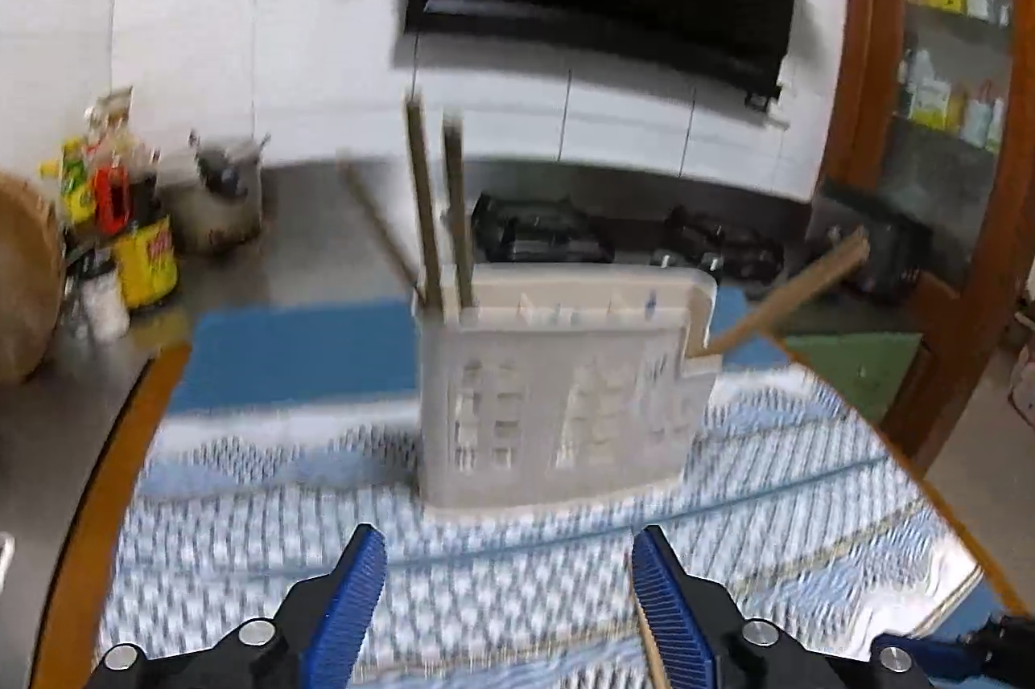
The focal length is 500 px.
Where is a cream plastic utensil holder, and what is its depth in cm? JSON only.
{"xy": [563, 387], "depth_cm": 26.6}
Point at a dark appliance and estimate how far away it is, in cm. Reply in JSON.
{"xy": [898, 238], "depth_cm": 78.7}
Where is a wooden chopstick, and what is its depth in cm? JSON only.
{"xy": [433, 300], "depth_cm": 22.8}
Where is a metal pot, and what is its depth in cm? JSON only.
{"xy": [210, 187], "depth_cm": 60.5}
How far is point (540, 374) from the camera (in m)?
0.258
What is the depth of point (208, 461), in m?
0.329
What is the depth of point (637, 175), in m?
1.038
